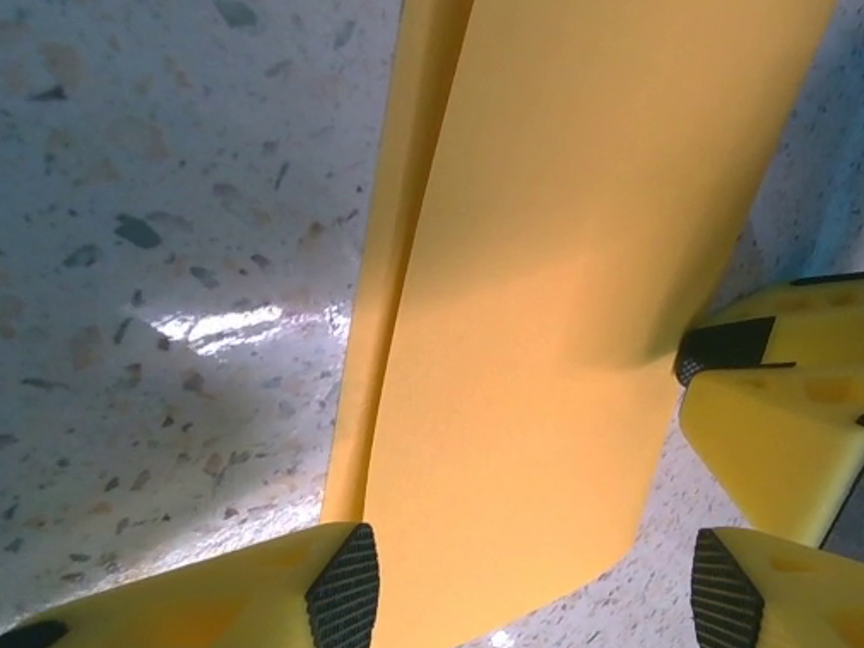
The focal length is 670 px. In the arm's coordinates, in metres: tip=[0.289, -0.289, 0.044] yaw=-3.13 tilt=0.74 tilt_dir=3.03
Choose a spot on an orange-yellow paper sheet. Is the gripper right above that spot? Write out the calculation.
Orange-yellow paper sheet: at (562, 204)
Spot straight below the gripper: (404, 433)
Gap right in the image ≈ 0.035 m
Gap up in the image ≈ 0.033 m
Image right, in the arm's axes = (cos(yaw), sin(yaw)) = (cos(-3.13), sin(-3.13)) = (-1.000, -0.012)
Image up, in the arm's axes = (-sin(yaw), cos(yaw)) = (0.012, -1.000)
Move = gap right × image right + gap up × image up = 0.035 × (-1.000, -0.012) + 0.033 × (0.012, -1.000) = (-0.035, -0.033) m
Target = tip + move = (0.289, -0.289) + (-0.035, -0.033) = (0.254, -0.322) m
Distance to move = √((-0.035)² + (-0.033)²) = 0.048 m
Lined up (within 0.02 m)? 0.048 ≥ 0.02, so no
